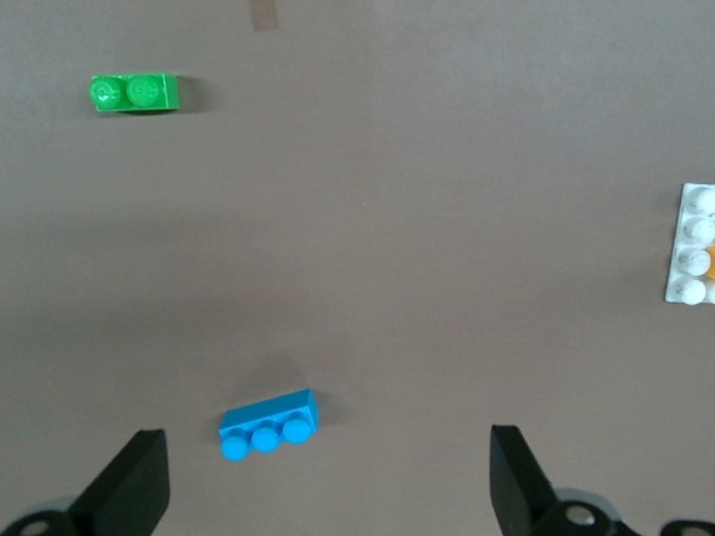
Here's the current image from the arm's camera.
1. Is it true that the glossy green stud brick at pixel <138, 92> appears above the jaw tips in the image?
yes
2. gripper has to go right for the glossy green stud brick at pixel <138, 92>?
no
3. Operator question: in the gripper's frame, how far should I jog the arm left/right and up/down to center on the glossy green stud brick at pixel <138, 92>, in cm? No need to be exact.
18 cm to the left; 15 cm up
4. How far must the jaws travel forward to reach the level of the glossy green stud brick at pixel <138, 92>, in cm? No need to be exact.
31 cm
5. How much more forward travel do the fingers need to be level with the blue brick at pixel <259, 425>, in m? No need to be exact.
0.37 m
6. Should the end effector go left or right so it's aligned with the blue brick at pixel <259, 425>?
left
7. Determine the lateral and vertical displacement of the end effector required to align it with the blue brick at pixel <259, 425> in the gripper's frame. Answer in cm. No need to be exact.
10 cm to the left; 17 cm down
